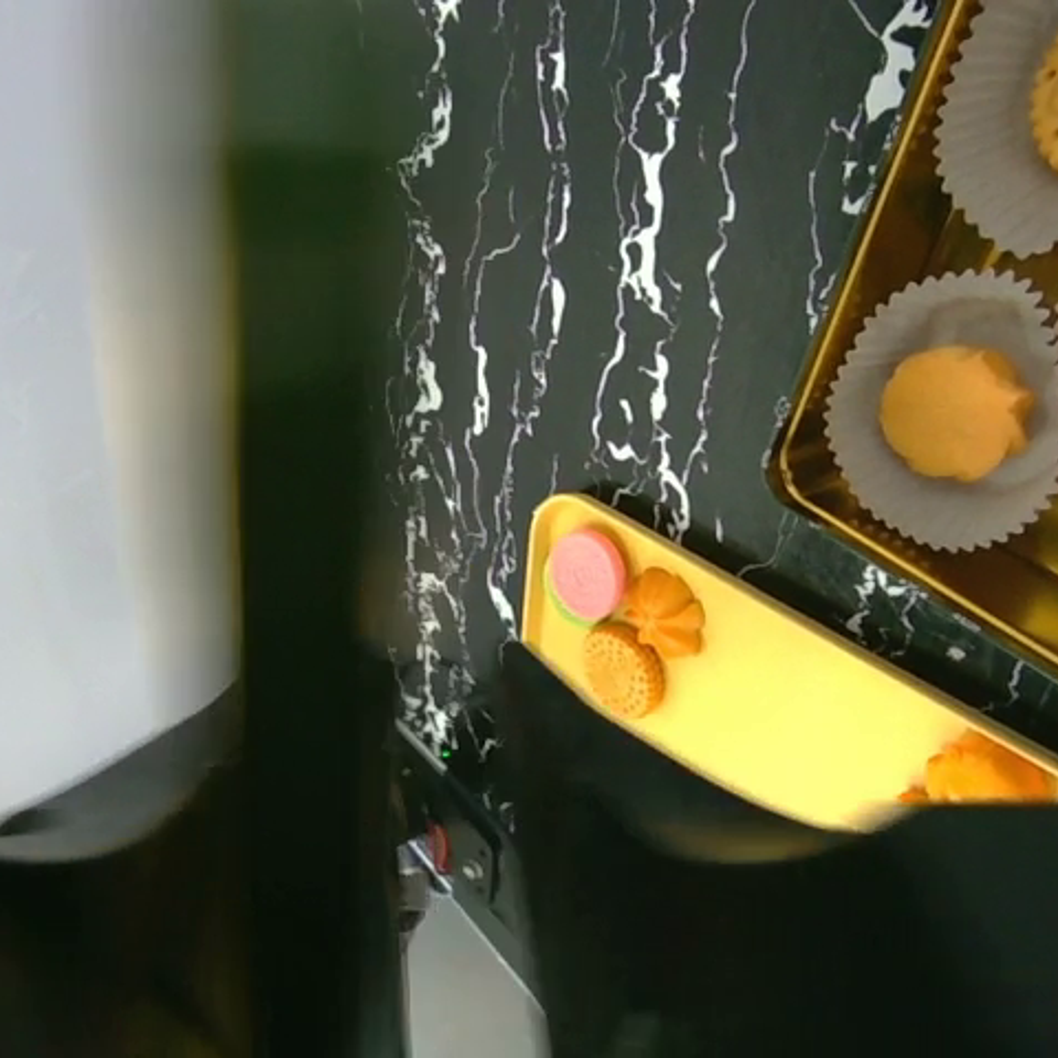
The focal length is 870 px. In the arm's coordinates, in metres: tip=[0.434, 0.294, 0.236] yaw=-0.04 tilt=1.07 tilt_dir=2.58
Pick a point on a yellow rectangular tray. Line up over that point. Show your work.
Yellow rectangular tray: pixel (1032, 589)
Where the gripper would land: (996, 447)
Gap right in the image ≈ 0.022 m
Gap up in the image ≈ -0.034 m
Image right, in the arm's axes = (cos(yaw), sin(yaw)) = (cos(-0.04), sin(-0.04)) = (0.999, -0.040)
Image up, in the arm's axes = (-sin(yaw), cos(yaw)) = (0.040, 0.999)
Move = gap right × image right + gap up × image up = 0.022 × (0.999, -0.040) + (-0.034) × (0.040, 0.999) = (0.021, -0.035) m
New position = tip + move = (0.434, 0.294) + (0.021, -0.035) = (0.455, 0.259) m
Length of the move = √(0.021² + (-0.035)²) = 0.041 m
Lined up before the move (within 0.02 m)? 0.041 ≥ 0.02, so no
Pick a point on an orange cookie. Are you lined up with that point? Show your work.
Orange cookie: pixel (622, 666)
Where the gripper would land: (996, 447)
Gap right in the image ≈ -0.143 m
Gap up in the image ≈ -0.154 m
Image right, in the arm's axes = (cos(yaw), sin(yaw)) = (cos(-0.04), sin(-0.04)) = (0.999, -0.040)
Image up, in the arm's axes = (-sin(yaw), cos(yaw)) = (0.040, 0.999)
Move = gap right × image right + gap up × image up = -0.143 × (0.999, -0.040) + (-0.154) × (0.040, 0.999) = (-0.149, -0.148) m
New position = tip + move = (0.434, 0.294) + (-0.149, -0.148) = (0.285, 0.146) m
Length of the move = √((-0.149)² + (-0.148)²) = 0.210 m
Lined up (within 0.02 m)? 0.210 ≥ 0.02, so no
